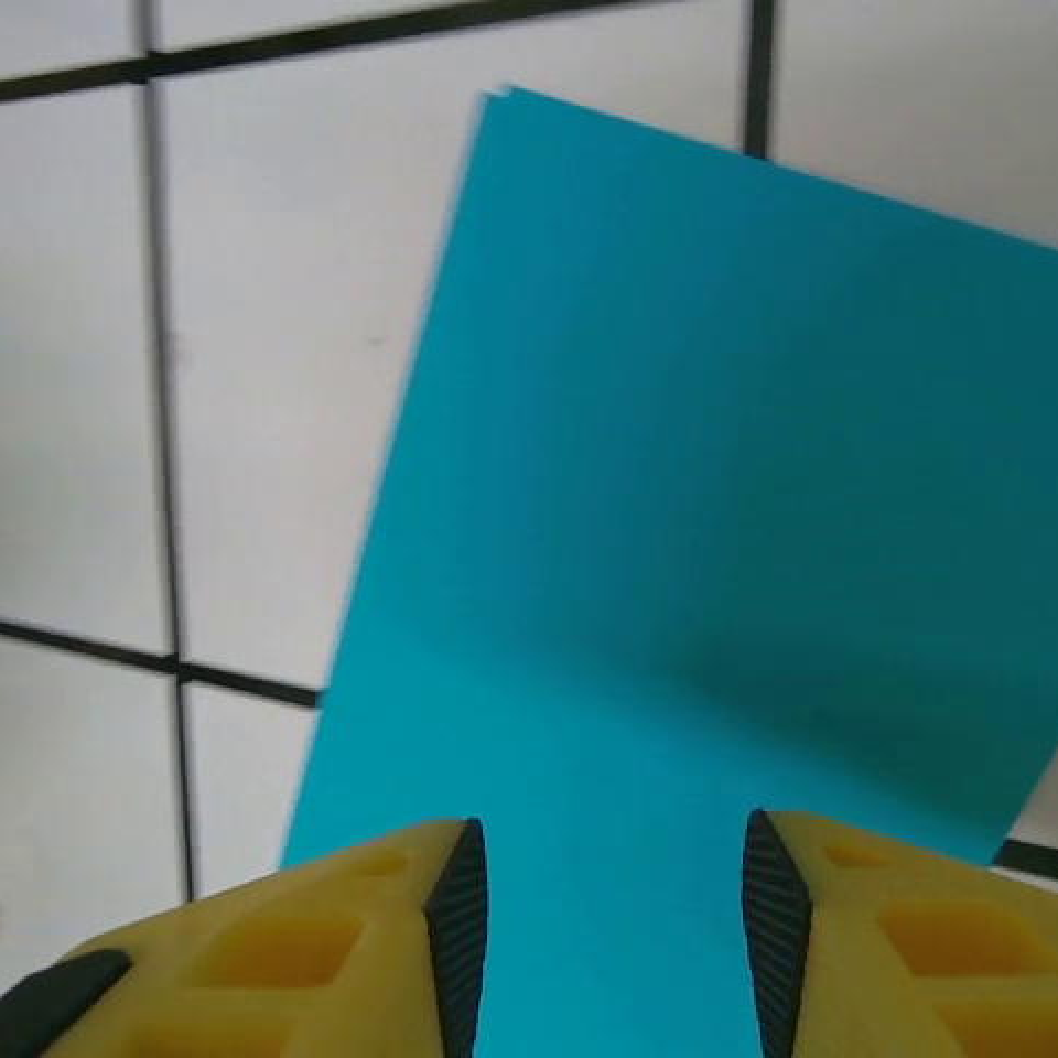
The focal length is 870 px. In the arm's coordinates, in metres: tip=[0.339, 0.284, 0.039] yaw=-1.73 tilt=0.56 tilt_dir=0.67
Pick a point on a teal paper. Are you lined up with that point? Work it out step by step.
Teal paper: pixel (790, 490)
Spot straight below the gripper: (695, 776)
Gap right in the picture ≈ 0.013 m
Gap up in the picture ≈ 0.039 m
Picture right, in the arm's axes = (cos(yaw), sin(yaw)) = (cos(-1.73), sin(-1.73)) = (-0.159, -0.987)
Picture up, in the arm's axes = (-sin(yaw), cos(yaw)) = (0.987, -0.159)
Move = gap right × picture right + gap up × picture up = 0.013 × (-0.159, -0.987) + 0.039 × (0.987, -0.159) = (0.036, -0.019) m
Goal = tip + move = (0.339, 0.284) + (0.036, -0.019) = (0.375, 0.265) m
Distance to move = √(0.036² + (-0.019)²) = 0.041 m
Lined up (within 0.02 m)? 0.041 ≥ 0.02, so no
